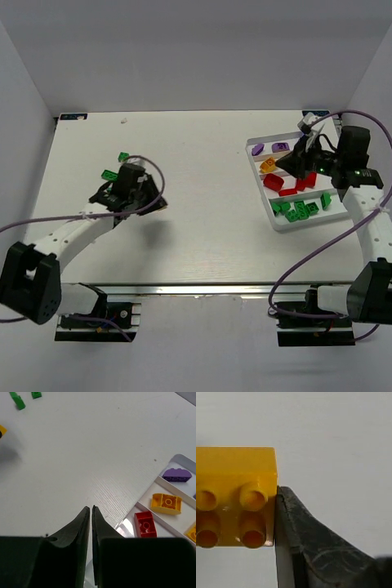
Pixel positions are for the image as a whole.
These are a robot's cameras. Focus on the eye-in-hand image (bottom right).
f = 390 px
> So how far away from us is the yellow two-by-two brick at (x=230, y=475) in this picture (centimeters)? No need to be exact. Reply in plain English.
Roughly 13 cm.
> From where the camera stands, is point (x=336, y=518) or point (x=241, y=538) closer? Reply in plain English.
I'd say point (x=241, y=538).
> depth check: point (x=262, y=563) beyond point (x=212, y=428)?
Yes
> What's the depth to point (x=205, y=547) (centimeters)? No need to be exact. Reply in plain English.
The depth is 14 cm.
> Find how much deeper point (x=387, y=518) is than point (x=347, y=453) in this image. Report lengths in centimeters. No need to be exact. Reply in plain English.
Something like 5 cm.
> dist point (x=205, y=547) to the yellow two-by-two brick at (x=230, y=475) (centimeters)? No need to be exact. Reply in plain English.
roughly 3 cm
